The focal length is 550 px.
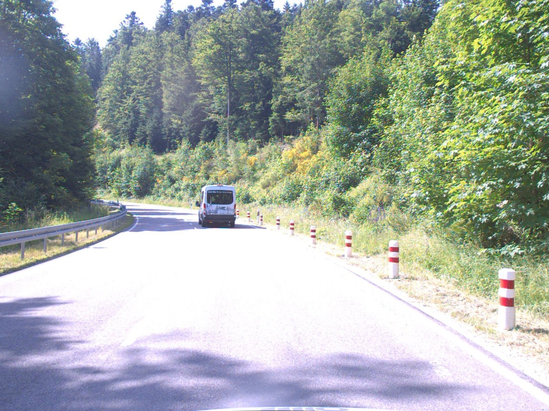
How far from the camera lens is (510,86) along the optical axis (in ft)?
33.6

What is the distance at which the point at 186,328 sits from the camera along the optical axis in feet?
22.4

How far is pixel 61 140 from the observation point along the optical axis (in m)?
46.2

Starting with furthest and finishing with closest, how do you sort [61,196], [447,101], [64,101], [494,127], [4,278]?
[61,196] > [64,101] > [447,101] > [4,278] > [494,127]

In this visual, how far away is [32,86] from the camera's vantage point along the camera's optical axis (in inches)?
1497

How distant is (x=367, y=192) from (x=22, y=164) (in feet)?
84.4

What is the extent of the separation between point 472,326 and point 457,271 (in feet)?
18.7

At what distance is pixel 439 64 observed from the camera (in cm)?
1180

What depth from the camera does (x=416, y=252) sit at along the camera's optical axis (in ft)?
49.1

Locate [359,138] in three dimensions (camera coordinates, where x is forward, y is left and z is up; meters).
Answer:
(39.03, -5.99, 4.53)

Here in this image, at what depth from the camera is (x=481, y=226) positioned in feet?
41.3

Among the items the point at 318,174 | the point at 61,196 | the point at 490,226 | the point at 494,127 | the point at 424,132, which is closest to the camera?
the point at 494,127

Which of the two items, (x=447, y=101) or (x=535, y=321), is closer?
(x=535, y=321)

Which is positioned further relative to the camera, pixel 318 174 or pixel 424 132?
pixel 318 174

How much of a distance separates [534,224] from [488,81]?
3.57m

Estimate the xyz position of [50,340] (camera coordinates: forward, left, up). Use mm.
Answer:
(6271, 2529, -1452)

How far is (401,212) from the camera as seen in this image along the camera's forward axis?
21482 mm

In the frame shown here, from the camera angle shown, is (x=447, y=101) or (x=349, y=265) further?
(x=447, y=101)

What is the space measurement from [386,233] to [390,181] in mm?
7017

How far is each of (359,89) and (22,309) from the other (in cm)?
3444

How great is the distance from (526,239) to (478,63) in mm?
3819

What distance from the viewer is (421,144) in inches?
831

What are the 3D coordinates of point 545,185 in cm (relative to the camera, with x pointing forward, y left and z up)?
(1003, -492, 34)
